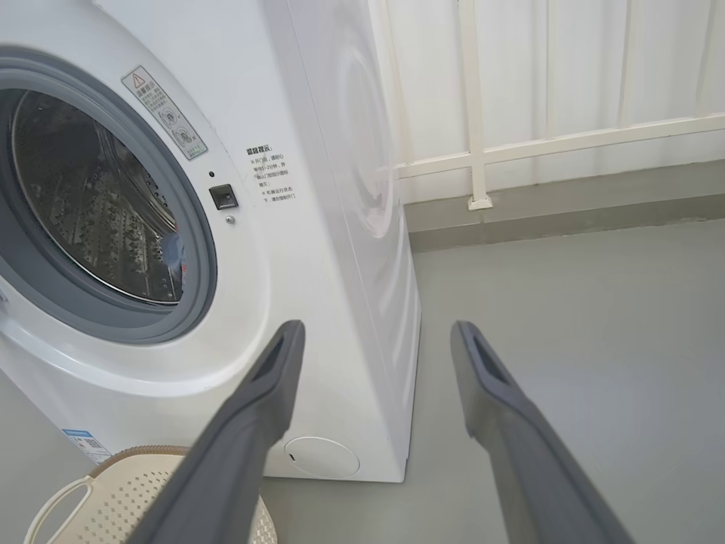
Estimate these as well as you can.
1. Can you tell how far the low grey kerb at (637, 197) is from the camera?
98.2 cm.
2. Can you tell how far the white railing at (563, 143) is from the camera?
101.6 cm.
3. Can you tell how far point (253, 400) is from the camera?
7.9 cm.
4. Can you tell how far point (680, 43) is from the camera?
87.2 cm.
